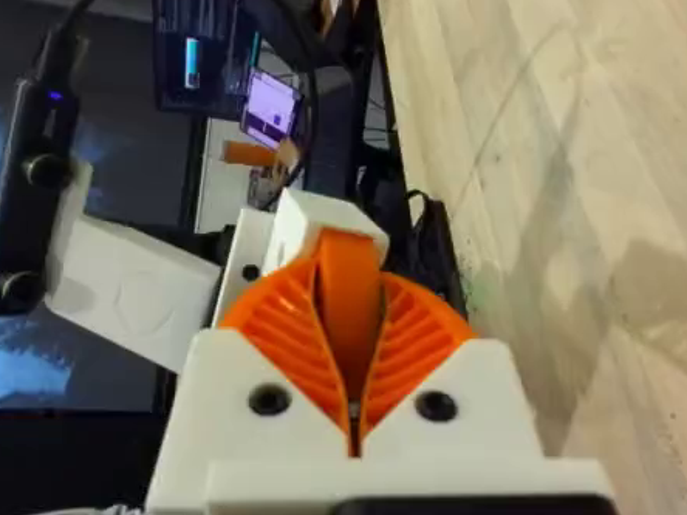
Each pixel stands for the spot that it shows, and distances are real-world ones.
distance between the spot at pixel (85, 396) and the spot at pixel (663, 104): 1778 mm
the spot at pixel (19, 497) to the spot at pixel (576, 426) straight line: 1302 mm
distance the spot at pixel (333, 297) to the spot at pixel (44, 401): 1806 mm
the spot at pixel (560, 248) distance from lens: 326 mm
larger camera distance the spot at pixel (576, 426) or the spot at pixel (19, 497): The spot at pixel (19, 497)
the spot at pixel (663, 104) depth: 263 mm
camera-to-spot at pixel (44, 401) distance: 1675 mm
farther item, the spot at pixel (333, 297) vs the spot at pixel (85, 396): The spot at pixel (85, 396)
